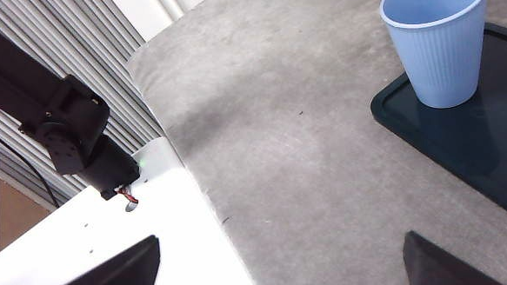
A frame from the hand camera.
The lateral and vertical move bringing the gripper in line with the cup is 137 millimeters right and 61 millimeters up.
Measured at the fingertips, my distance to the tray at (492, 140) is 280 millimeters.
Only counting the approach direction, the cup is forward of the fingertip plane by 277 millimeters.
